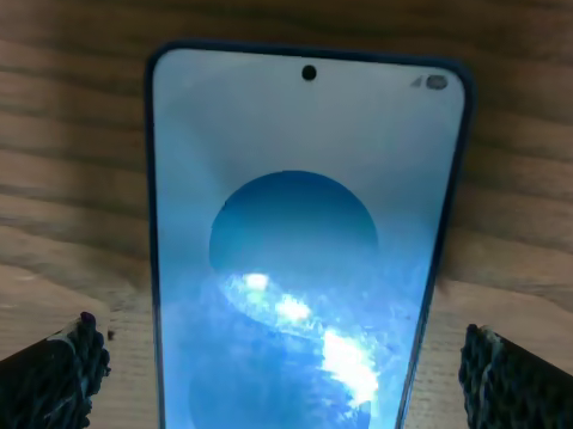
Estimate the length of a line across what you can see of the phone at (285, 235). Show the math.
Physical size ≈ 7.5 cm
Endpoints: (152, 235), (443, 235)
Size in pixels = 443 − 152 = 291 px
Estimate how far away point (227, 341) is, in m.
0.110
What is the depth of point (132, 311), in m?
0.116
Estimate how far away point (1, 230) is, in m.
0.109
